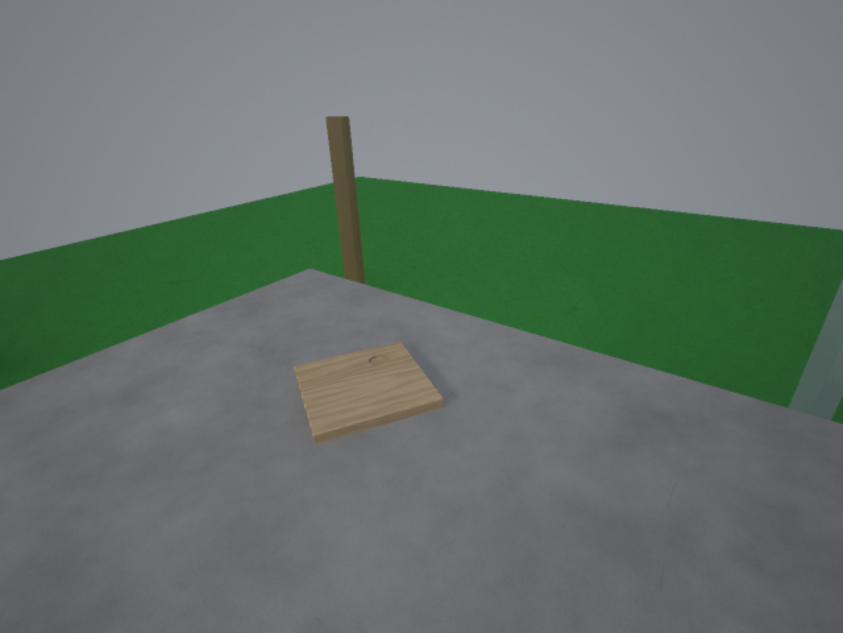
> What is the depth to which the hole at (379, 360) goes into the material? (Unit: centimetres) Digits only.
0.3
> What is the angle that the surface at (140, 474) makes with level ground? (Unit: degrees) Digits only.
0
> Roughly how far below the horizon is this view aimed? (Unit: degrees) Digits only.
27
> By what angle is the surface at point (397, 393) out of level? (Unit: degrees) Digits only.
0
